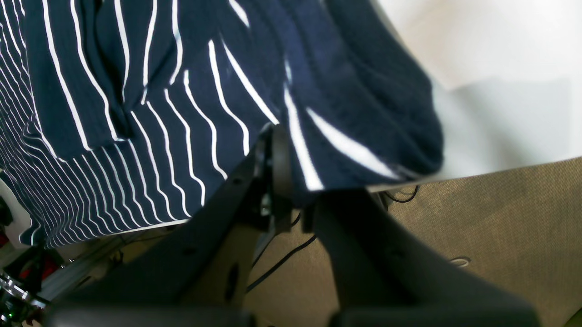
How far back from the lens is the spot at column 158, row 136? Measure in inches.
The depth is 8.4 inches.
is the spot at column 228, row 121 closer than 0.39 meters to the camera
Yes
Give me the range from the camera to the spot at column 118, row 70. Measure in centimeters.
Estimated at 19.8 centimeters.
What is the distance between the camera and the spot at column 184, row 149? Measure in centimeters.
About 20.4 centimeters.
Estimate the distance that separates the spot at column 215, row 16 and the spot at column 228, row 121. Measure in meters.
Estimated: 0.059 meters.
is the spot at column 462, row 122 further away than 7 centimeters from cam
Yes
